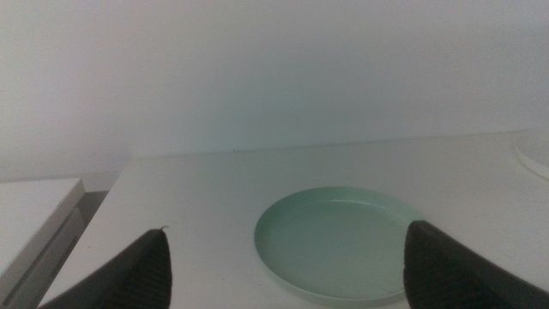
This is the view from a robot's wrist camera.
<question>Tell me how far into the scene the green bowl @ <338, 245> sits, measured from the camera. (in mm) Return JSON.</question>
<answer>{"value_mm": 411}</answer>
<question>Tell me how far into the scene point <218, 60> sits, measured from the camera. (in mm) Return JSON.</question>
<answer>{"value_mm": 578}</answer>
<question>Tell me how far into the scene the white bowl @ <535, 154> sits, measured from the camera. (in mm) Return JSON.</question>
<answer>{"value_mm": 589}</answer>
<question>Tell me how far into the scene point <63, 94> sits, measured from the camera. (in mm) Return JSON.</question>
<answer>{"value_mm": 582}</answer>
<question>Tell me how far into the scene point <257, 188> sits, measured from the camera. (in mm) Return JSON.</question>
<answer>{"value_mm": 536}</answer>
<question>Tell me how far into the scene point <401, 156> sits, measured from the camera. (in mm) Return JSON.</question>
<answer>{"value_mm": 606}</answer>
